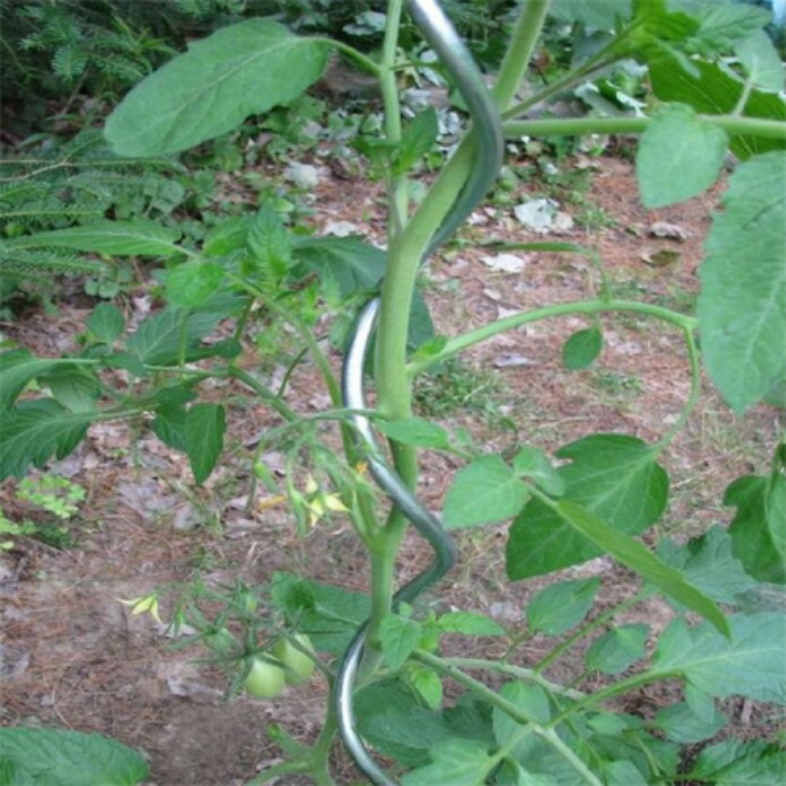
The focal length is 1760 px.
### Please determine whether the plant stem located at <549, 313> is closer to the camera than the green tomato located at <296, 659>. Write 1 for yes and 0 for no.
1

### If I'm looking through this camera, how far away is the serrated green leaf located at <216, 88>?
The serrated green leaf located at <216, 88> sits about 25.1 inches away.

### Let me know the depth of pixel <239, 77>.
Pixel <239, 77> sits about 25.3 inches away.

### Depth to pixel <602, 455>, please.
It's about 28.4 inches away.

